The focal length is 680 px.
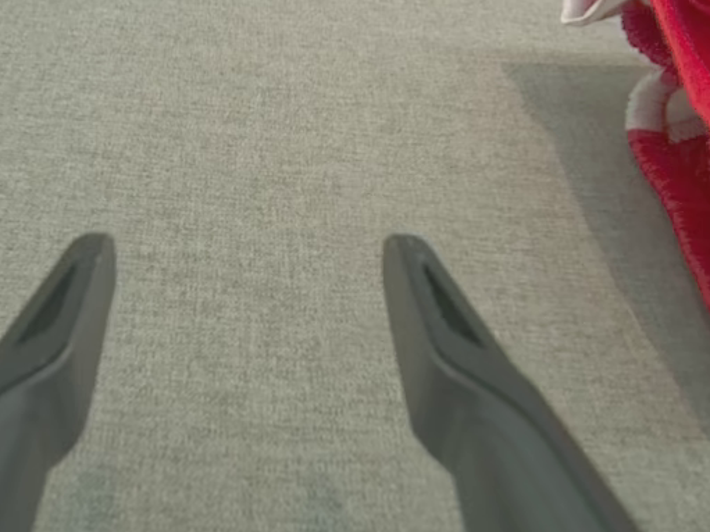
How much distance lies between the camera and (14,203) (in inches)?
6.68

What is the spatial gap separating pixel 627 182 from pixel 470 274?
7.0cm

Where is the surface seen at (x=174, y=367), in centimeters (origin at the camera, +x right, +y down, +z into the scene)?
(-4.1, 2.3, 15.2)

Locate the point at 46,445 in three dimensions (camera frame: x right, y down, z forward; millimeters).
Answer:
(-35, 21, 73)

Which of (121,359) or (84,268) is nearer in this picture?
(84,268)

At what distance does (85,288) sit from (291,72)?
6.33 inches

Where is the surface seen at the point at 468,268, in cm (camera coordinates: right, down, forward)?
(2.9, 0.0, 18.9)

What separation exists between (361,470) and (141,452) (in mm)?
47

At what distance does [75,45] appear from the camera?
0.219 m

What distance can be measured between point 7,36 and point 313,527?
0.621 ft

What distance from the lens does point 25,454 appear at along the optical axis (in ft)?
0.223

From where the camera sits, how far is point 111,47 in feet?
0.728

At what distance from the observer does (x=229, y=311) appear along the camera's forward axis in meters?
0.164

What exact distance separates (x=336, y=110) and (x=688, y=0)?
0.099 metres

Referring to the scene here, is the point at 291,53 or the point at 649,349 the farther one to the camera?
the point at 291,53

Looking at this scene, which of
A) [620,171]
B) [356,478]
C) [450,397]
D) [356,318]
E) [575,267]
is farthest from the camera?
[620,171]

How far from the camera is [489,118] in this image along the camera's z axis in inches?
9.19

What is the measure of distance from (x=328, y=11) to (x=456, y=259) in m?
0.127

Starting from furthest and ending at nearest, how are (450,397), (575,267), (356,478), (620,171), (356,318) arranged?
(620,171) → (575,267) → (356,318) → (356,478) → (450,397)

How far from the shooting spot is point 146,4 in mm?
245

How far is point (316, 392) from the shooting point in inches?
6.19

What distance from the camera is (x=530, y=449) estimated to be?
0.242ft
